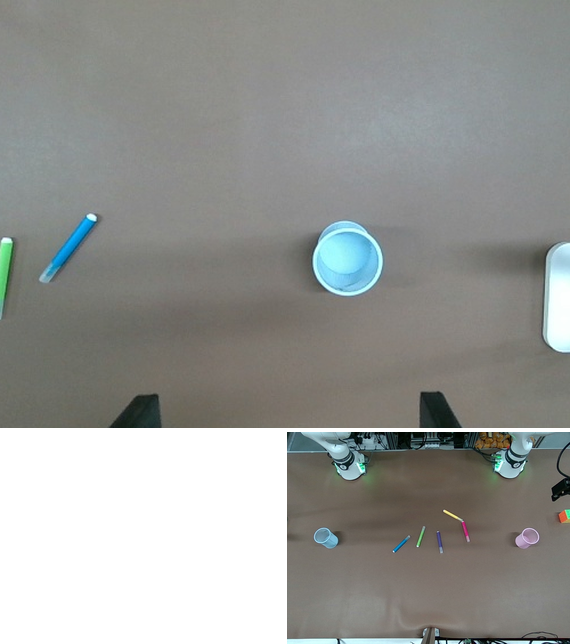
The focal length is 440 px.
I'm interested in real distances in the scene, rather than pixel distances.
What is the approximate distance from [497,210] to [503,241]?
48mm

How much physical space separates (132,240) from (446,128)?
1.638 feet

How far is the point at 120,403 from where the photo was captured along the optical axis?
71.7cm

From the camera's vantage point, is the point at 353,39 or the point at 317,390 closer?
the point at 353,39

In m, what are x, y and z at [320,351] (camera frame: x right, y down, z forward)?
(0.055, 0.217, 0.679)

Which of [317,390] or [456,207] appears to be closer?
[456,207]

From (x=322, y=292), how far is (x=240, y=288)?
12.7cm

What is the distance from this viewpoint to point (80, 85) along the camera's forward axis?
2.235ft

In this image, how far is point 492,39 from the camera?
0.620 meters

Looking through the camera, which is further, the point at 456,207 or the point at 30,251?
the point at 30,251

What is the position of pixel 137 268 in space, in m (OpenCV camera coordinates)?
(-0.226, 0.085, 0.695)

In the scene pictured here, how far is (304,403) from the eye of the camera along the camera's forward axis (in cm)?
68.8

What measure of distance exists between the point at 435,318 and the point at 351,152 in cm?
28.6

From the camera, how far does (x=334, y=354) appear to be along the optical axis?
0.677 meters

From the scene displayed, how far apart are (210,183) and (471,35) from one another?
43.4 centimetres

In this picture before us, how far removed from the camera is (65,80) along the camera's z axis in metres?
0.683

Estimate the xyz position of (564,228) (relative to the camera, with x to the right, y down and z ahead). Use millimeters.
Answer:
(421, 22, 629)

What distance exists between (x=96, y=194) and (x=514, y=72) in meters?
0.644

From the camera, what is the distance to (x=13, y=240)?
0.709 m

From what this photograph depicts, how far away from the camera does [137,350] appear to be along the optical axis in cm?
70.6

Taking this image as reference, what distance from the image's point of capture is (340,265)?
0.659 m
